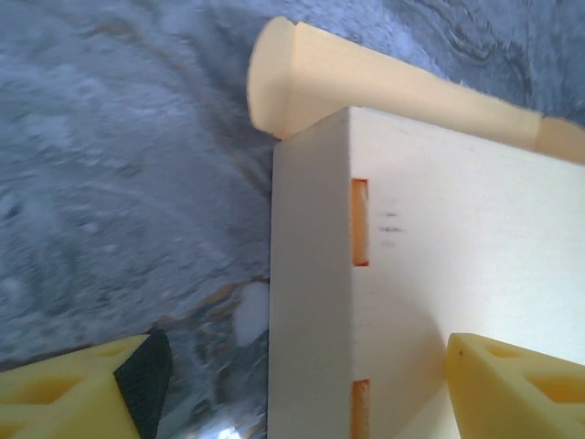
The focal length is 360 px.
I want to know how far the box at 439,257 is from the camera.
0.095 m

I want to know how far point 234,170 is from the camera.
0.112 m

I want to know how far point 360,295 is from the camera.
0.082 m

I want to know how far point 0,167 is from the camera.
0.083 m

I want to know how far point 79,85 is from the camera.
0.093 m

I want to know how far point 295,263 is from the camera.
0.102 m

